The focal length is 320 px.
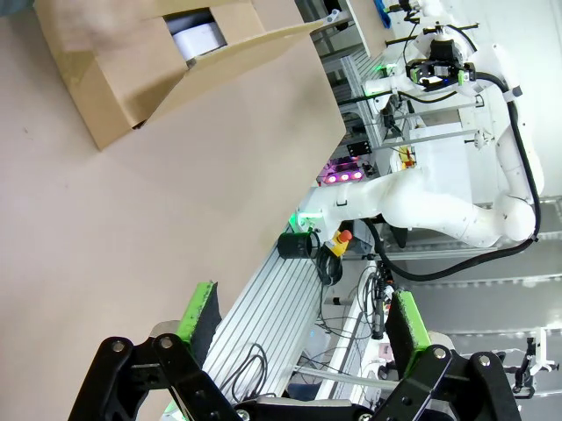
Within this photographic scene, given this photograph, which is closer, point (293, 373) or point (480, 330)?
point (293, 373)

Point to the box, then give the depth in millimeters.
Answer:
(114,83), 291 millimeters

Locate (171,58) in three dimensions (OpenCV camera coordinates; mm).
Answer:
(-140, -201, 358)

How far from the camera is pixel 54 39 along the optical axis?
29.6 cm

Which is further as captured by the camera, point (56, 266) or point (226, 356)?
point (226, 356)

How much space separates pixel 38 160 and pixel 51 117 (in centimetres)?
6.0

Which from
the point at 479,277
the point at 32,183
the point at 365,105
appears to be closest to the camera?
the point at 32,183

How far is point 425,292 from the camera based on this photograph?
113.29 inches

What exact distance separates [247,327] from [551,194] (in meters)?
3.923

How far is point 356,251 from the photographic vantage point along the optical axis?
129.0 centimetres

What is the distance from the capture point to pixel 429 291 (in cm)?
286.4

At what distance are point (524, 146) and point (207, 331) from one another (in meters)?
0.767

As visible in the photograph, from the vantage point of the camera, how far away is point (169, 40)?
0.345 m

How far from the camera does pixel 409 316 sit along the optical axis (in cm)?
11.1

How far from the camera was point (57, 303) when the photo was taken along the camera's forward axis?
31.1cm

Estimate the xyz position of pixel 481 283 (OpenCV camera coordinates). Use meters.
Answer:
(1.936, 0.660, 2.608)

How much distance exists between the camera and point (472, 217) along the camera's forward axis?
2.316ft

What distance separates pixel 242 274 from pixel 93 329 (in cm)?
30.2
